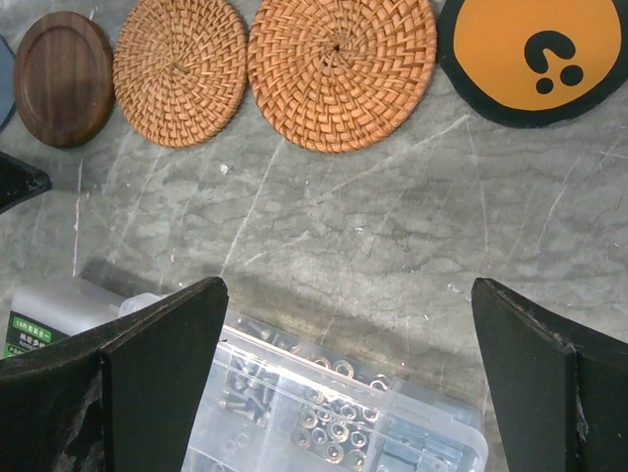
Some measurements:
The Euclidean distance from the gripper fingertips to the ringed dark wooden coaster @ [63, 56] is 27.7 centimeters.
